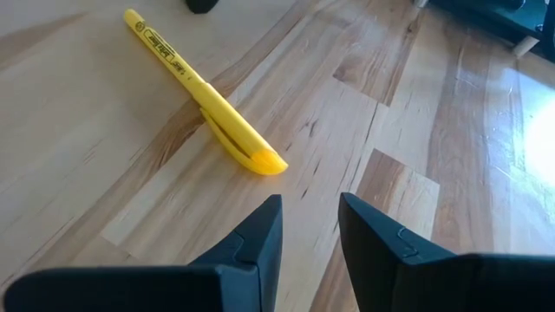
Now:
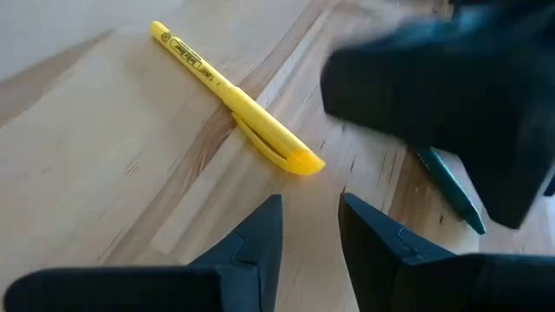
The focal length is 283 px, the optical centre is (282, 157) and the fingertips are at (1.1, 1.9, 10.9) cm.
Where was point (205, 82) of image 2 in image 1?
[176, 76]
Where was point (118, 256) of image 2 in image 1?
[64, 245]
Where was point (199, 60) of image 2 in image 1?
[172, 53]
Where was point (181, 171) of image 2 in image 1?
[143, 161]
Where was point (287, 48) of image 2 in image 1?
[264, 49]
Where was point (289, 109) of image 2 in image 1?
[258, 110]
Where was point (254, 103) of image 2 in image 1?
[224, 101]
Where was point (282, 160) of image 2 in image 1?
[246, 159]
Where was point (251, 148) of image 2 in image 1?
[216, 145]
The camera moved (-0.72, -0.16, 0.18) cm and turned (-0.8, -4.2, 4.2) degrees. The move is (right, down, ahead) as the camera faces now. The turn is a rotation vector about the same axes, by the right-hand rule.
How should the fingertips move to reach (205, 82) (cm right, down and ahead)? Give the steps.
In image 1: (176, 76)
Lens distortion: small
Without the rotation = (176, 76) rotated by (0.8, 4.2, -4.2) degrees = (193, 81)
Disparity in x = 193 - 205 = -12 px
Pixels from centre = 193 - 282 = -89 px
Depth = (focal length * move right - pixels from centre * move ahead) / disparity = (283 * (-0.72) - (-89) * 0.18) / (-12) = (-203.76 - (-16.02)) / (-12) = -187.74 / (-12) = 15.6 cm
Right of the camera = (x - centre x) * depth / focal length = (205 - 282) * 15.6 / 283 = -4.2 cm
Down from the camera = (y - centre y) * depth / focal length = (82 - 157) * 15.6 / 283 = -4.1 cm
Offset = (right, down, depth) - fingertips = (-4.2, -4.1, 15.6) - (1.1, 1.9, 10.9) = (-5.3, -6.0, 4.7) cm
Would the fingertips close on that exact spot? no
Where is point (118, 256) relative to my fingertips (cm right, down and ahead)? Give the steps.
In image 1: (64, 245)
Lens distortion: small
Without the rotation = (64, 245) rotated by (0.8, 4.2, -4.2) degrees = (103, 251)
Disparity in x = 103 - 118 = -15 px
Pixels from centre = 103 - 282 = -179 px
Depth = (focal length * move right - pixels from centre * move ahead) / disparity = (283 * (-0.72) - (-179) * 0.18) / (-15) = (-203.76 - (-32.22)) / (-15) = -171.54 / (-15) = 11.4 cm
Right of the camera: about -6.7 cm
Down from the camera: about 4.1 cm
Offset = (right, down, depth) - fingertips = (-6.7, 4.1, 11.4) - (1.1, 1.9, 10.9) = (-7.8, 2.2, 0.5) cm
Would the fingertips close on that exact spot? no
